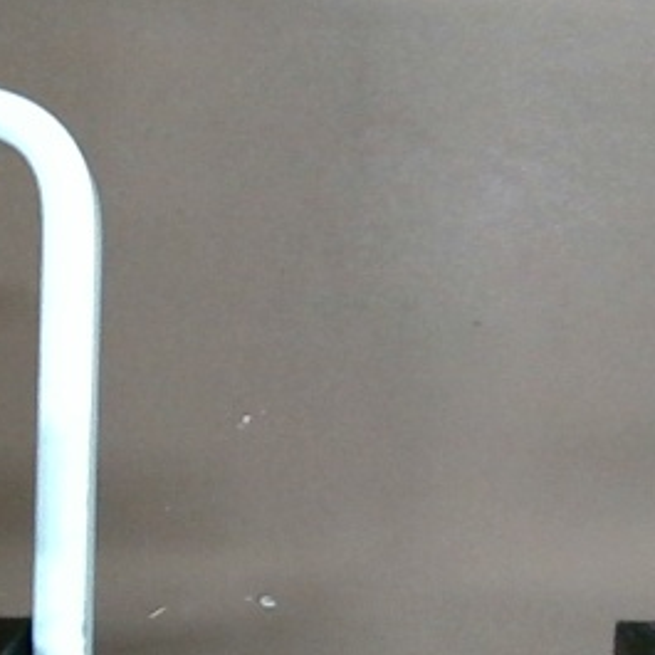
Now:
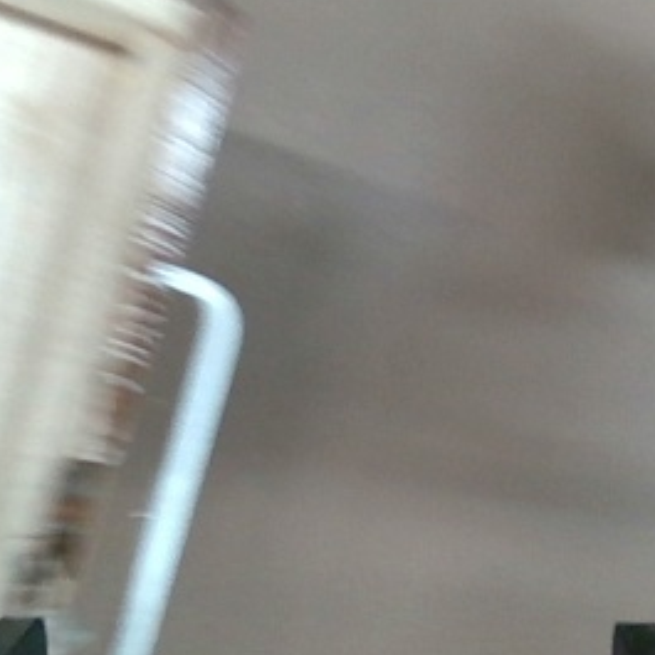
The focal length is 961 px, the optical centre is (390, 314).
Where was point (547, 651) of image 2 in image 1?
out of view
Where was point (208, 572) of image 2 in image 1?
out of view
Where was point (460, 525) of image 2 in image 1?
out of view
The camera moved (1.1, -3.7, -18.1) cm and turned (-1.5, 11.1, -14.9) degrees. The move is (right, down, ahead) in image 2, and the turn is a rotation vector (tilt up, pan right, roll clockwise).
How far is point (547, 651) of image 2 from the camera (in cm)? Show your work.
Match in image 1: out of view, so can't triangulate
Depth by eye ≈ 53.2 cm
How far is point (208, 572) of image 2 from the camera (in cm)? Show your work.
Match in image 1: out of view, so can't triangulate
Depth by eye ≈ 47.0 cm
